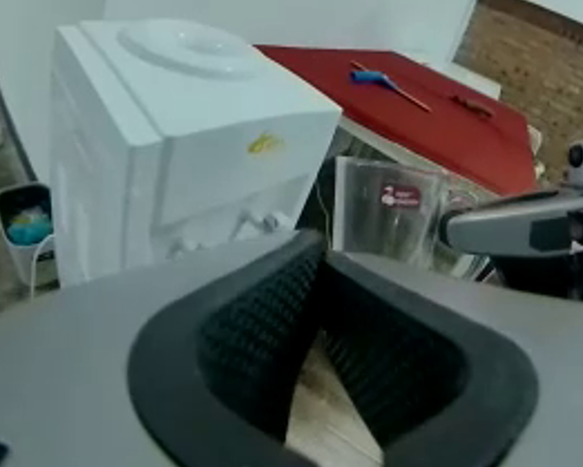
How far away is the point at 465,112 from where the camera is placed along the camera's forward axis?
3.169 ft

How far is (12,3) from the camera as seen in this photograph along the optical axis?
87.6cm

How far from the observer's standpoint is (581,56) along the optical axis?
1.691 m

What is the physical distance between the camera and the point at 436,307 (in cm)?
7.9

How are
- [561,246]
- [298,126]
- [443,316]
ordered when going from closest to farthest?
[443,316], [561,246], [298,126]

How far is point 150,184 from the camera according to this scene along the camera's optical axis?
0.285m

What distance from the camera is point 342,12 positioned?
101.6 centimetres

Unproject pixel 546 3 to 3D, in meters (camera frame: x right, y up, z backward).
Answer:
(1.756, 1.391, -1.545)

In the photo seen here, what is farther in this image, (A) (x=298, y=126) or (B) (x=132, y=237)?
(A) (x=298, y=126)

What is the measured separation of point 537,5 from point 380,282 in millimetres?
2708

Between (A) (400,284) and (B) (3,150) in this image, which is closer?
(A) (400,284)

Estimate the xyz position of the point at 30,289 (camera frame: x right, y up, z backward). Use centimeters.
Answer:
(-71.4, -20.8, -88.4)

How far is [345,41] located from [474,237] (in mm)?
1207

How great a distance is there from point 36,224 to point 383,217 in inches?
37.98

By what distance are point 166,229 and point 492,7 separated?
266.2cm

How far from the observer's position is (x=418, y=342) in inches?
3.00

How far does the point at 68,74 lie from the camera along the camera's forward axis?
325 mm

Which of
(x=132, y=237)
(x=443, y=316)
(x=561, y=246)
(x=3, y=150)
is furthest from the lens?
(x=3, y=150)

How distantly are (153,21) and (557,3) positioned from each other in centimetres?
256.8

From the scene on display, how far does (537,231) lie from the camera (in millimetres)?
182

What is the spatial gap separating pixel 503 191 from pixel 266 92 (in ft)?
1.567

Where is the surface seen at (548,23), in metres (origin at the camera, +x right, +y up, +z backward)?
(1.852, 1.319, -1.681)
